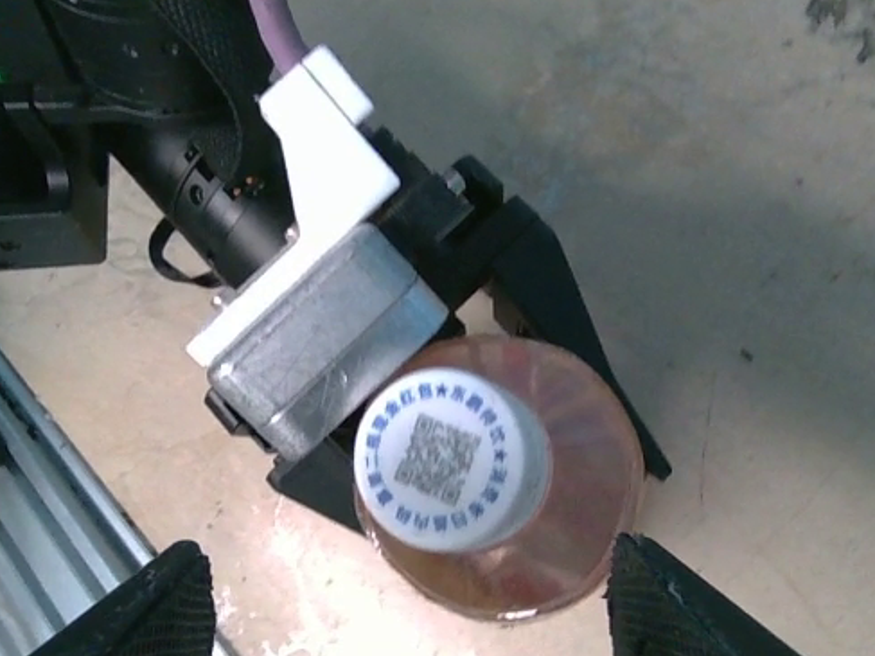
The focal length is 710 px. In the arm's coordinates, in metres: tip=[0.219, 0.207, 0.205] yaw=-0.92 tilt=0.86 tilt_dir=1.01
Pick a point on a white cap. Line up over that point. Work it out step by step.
White cap: at (450, 452)
Going straight down, the gripper lands at: (449, 573)
Gap right in the picture ≈ 0.001 m
Gap up in the picture ≈ 0.018 m
Picture right, in the arm's axes = (cos(yaw), sin(yaw)) = (cos(-0.92), sin(-0.92)) = (0.606, -0.796)
Picture up, in the arm's axes = (-sin(yaw), cos(yaw)) = (0.796, 0.606)
Move = gap right · picture right + gap up · picture up = 0.001 · (0.606, -0.796) + 0.018 · (0.796, 0.606) = (0.015, 0.010) m
Target = tip + move = (0.219, 0.207) + (0.015, 0.010) = (0.234, 0.217) m
Length of the move = √(0.015² + 0.010²) = 0.018 m
Lined up before moving (within 0.02 m)? 0.018 < 0.02, so yes
